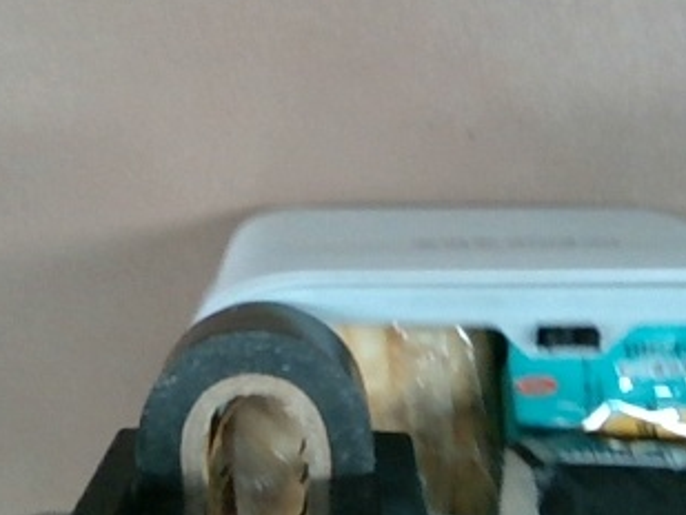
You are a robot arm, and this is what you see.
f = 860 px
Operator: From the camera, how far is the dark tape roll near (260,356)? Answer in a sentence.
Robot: The estimated depth of the dark tape roll near (260,356) from the camera is 13.7 centimetres.
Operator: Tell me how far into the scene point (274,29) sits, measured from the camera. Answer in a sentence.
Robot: The camera is separated from point (274,29) by 26.0 centimetres.
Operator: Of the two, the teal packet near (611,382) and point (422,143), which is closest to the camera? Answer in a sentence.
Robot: Of the teal packet near (611,382) and point (422,143), the lower depth value goes to the teal packet near (611,382).
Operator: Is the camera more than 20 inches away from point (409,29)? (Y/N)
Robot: N
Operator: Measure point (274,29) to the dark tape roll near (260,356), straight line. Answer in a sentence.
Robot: From point (274,29) to the dark tape roll near (260,356) it is 15.0 centimetres.
